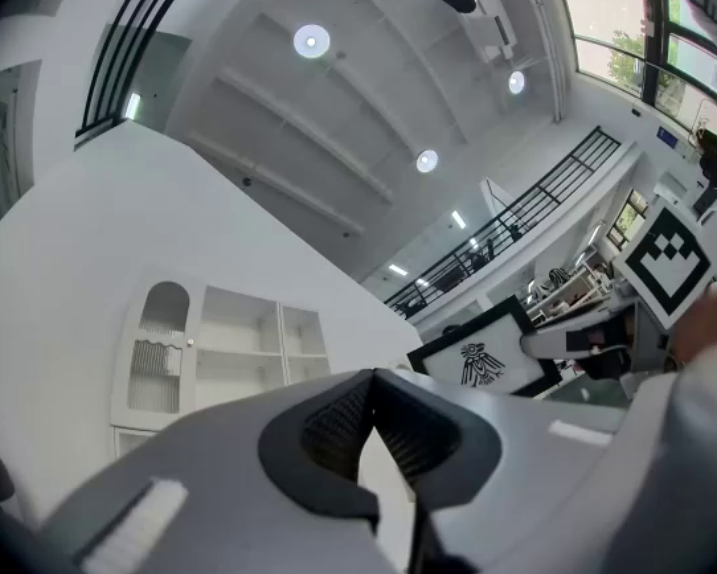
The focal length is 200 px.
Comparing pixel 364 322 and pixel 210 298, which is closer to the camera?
pixel 210 298

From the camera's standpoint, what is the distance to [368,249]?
19.389ft

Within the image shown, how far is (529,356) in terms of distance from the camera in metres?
0.17

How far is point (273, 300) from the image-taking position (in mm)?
1076

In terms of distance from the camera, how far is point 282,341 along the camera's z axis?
980mm

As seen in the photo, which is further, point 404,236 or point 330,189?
point 404,236

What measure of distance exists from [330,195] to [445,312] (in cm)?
397.6

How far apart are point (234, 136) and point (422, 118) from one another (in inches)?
148.69

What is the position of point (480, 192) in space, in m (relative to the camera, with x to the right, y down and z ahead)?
(3.522, -2.738, 4.786)

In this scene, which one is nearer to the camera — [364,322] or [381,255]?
[364,322]

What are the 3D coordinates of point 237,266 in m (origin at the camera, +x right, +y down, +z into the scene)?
(-0.874, -0.138, 1.337)

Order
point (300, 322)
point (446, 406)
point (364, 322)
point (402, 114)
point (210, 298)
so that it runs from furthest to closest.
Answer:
1. point (402, 114)
2. point (364, 322)
3. point (300, 322)
4. point (210, 298)
5. point (446, 406)

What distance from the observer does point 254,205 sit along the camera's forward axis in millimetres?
1901

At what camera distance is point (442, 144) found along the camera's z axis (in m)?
3.77

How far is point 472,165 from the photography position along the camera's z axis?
168.83 inches

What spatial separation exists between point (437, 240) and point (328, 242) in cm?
330.1

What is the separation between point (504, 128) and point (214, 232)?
6.40m

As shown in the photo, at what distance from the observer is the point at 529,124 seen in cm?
325.4

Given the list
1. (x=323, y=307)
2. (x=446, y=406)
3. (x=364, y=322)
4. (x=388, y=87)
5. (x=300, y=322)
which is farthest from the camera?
(x=388, y=87)

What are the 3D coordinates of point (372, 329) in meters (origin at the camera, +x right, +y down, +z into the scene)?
(0.145, 0.461, 2.108)

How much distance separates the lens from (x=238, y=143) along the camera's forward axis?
298.3cm

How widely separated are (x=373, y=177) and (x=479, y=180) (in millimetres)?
3247

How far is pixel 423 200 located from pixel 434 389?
18.719 feet
